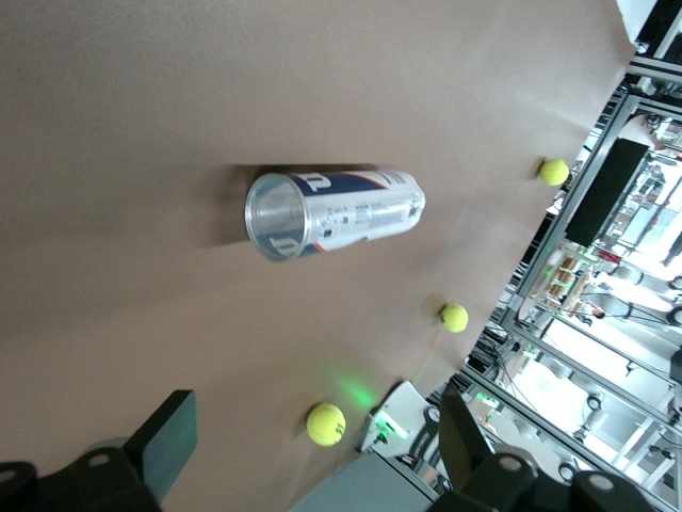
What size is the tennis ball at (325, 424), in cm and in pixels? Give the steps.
Physical size ≈ 6.5 cm
Opposite edges: (311, 439), (339, 411)
Size in the image = √((339 − 311)² + (439 − 411)²) = 40 px
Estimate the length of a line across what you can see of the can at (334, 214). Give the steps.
Physical size ≈ 7.1 cm
Opposite edges: (333, 172), (336, 249)
Size in the image = √((336 − 333)² + (249 − 172)²) = 77 px
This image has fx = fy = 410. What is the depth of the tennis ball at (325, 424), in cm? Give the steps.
Depth = focal length × physical size / size in the image = 410 × 6.5 / 40 = 66.6 cm
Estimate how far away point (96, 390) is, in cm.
34.3
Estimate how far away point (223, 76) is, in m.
0.291
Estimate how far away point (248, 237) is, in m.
0.393
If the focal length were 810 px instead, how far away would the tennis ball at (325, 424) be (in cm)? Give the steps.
Depth = focal length × physical size / size in the image = 810 × 6.5 / 40 = 131.6 cm
